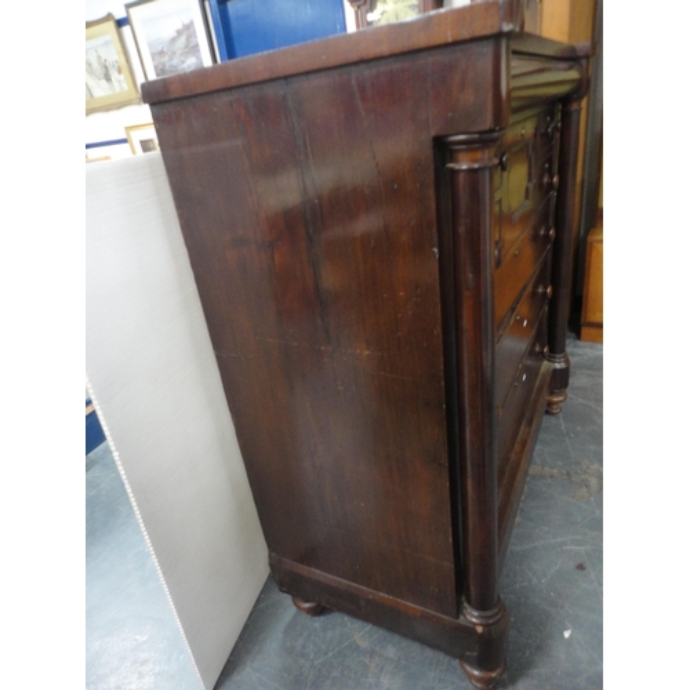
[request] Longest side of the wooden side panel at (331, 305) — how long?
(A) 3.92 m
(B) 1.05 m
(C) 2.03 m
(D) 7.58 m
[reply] B
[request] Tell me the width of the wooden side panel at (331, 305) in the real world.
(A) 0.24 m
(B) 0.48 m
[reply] B
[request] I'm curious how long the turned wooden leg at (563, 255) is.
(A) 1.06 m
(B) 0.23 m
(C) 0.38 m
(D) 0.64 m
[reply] A
